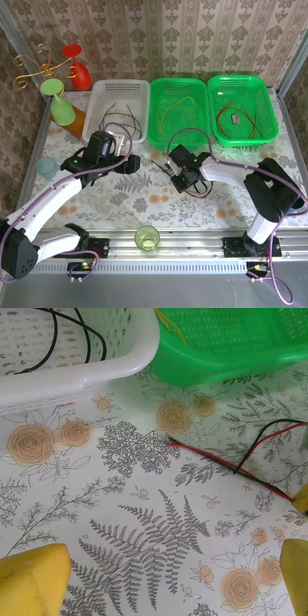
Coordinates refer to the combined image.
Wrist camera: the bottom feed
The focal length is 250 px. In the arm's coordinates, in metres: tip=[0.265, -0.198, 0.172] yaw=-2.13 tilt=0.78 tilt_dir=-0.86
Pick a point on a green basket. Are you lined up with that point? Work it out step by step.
Green basket: at (251, 340)
Where the gripper would land, going straight down: (129, 543)
Offset right in the picture ≈ 0.155 m
Offset up in the picture ≈ 0.257 m
Picture right, in the arm's axes = (cos(yaw), sin(yaw)) = (cos(-2.13), sin(-2.13)) = (-0.531, -0.848)
Picture up, in the arm's axes = (-sin(yaw), cos(yaw)) = (0.848, -0.531)
Move = offset right × picture right + offset up × picture up = 0.155 × (-0.531, -0.848) + 0.257 × (0.848, -0.531) = (0.136, -0.268) m
Goal = tip + move = (0.265, -0.198) + (0.136, -0.268) = (0.401, -0.466) m
Length of the move = √(0.136² + (-0.268)²) = 0.301 m
Lined up (within 0.02 m)? 0.301 ≥ 0.02, so no
